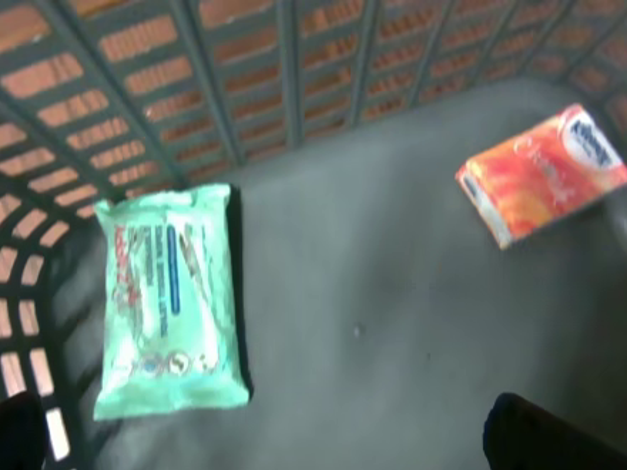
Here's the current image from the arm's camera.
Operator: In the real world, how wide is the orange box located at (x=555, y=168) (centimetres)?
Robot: 5.0 cm.
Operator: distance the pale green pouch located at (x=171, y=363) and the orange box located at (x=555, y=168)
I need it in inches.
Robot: 9.2 in.
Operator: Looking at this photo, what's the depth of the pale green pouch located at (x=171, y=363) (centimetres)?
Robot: 25.7 cm.
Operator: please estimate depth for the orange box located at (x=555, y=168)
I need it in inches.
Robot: 9.8 in.
